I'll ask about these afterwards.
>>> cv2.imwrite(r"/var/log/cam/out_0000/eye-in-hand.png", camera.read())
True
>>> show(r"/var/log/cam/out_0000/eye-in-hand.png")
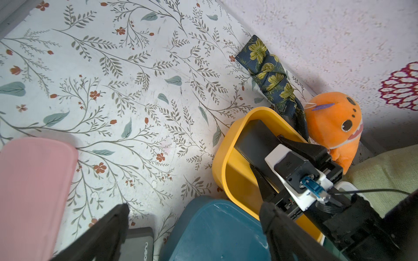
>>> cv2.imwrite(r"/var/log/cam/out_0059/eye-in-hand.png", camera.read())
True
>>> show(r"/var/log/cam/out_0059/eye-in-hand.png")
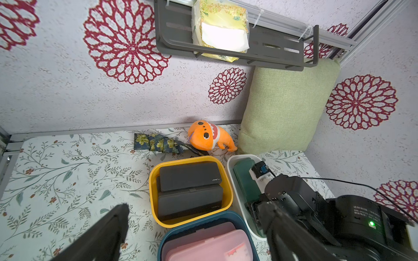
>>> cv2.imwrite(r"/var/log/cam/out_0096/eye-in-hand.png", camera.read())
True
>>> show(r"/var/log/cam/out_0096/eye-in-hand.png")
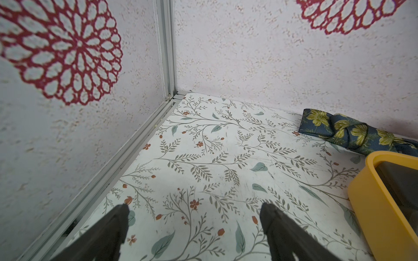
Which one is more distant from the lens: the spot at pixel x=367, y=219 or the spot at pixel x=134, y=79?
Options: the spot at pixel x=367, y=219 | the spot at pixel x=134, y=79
the spot at pixel x=134, y=79
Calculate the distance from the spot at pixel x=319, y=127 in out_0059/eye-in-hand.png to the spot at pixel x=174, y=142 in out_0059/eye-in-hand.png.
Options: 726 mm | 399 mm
726 mm
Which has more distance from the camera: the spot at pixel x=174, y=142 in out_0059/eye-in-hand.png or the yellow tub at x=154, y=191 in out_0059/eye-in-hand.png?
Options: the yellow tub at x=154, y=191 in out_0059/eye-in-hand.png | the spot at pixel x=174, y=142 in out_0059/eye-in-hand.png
the spot at pixel x=174, y=142 in out_0059/eye-in-hand.png
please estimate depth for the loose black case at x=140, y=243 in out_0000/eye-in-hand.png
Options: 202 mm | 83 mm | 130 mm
202 mm
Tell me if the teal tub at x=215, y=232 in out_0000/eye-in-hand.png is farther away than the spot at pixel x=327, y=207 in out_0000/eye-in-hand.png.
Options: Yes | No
Yes
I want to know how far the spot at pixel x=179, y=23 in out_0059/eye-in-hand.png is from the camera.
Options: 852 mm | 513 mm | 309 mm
309 mm
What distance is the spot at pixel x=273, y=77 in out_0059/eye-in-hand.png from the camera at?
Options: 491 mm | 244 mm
491 mm
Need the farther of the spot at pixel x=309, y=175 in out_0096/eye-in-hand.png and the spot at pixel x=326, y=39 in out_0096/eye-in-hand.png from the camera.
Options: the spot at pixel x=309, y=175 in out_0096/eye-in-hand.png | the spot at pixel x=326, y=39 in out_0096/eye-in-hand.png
the spot at pixel x=326, y=39 in out_0096/eye-in-hand.png
